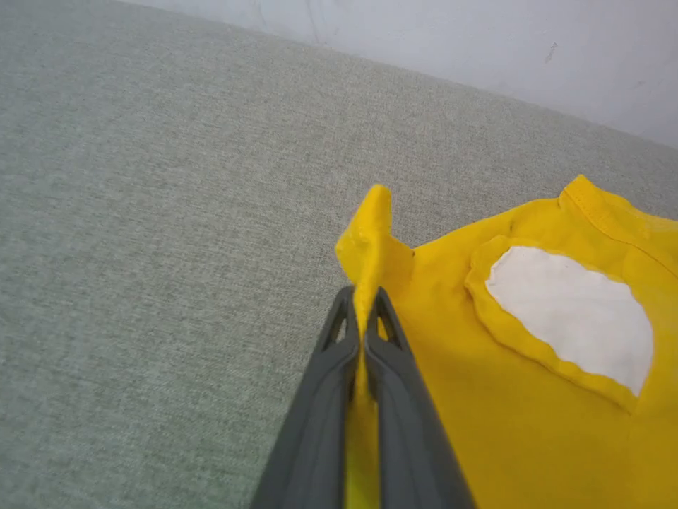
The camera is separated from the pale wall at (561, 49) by thirty-three centimetres.
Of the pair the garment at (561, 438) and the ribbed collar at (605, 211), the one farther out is the ribbed collar.
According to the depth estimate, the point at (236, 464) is eleven centimetres from the camera.
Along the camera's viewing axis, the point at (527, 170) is twenty-one centimetres out.
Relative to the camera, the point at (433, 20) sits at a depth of thirty-five centimetres.
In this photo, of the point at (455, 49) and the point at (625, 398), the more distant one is the point at (455, 49).
